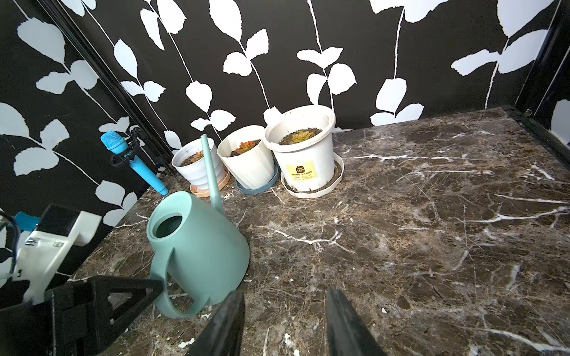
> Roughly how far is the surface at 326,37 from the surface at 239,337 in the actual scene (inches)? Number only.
24.0
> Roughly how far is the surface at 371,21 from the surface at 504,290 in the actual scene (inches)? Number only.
21.4
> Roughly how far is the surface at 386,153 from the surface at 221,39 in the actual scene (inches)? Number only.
21.3
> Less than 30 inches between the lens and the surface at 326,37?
yes
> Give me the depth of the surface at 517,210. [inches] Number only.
13.0
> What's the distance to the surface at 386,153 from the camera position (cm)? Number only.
51.2
